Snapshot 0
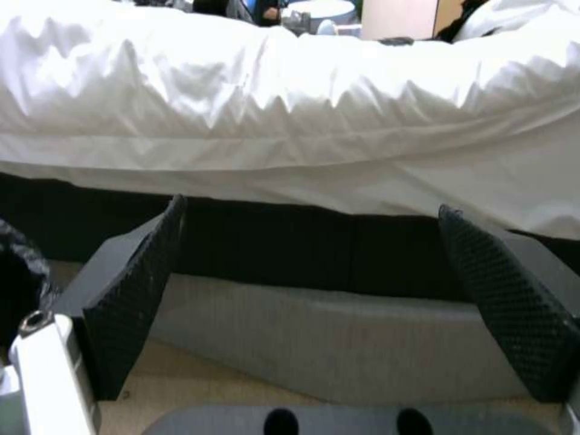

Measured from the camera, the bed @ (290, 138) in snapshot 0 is 46.0 centimetres away.
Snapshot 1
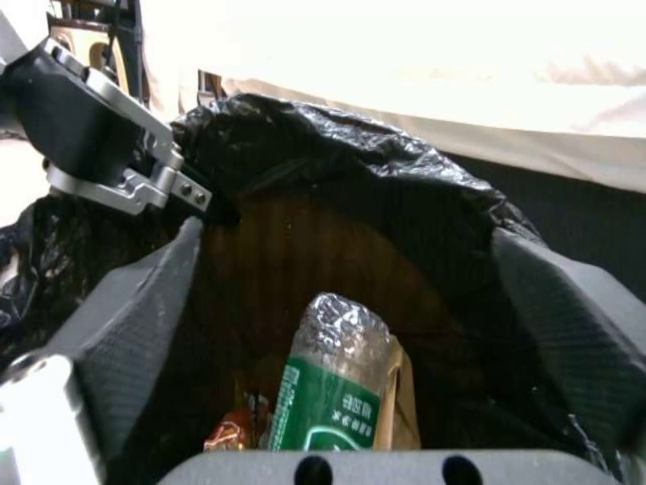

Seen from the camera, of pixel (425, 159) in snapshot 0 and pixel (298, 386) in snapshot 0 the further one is pixel (298, 386) in snapshot 0.
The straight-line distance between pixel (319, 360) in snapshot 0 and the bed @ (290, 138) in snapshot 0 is 34.9 centimetres.
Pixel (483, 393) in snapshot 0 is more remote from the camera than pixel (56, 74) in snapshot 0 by 21.1 centimetres.
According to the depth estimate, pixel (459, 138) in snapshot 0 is 48.0 centimetres from the camera.
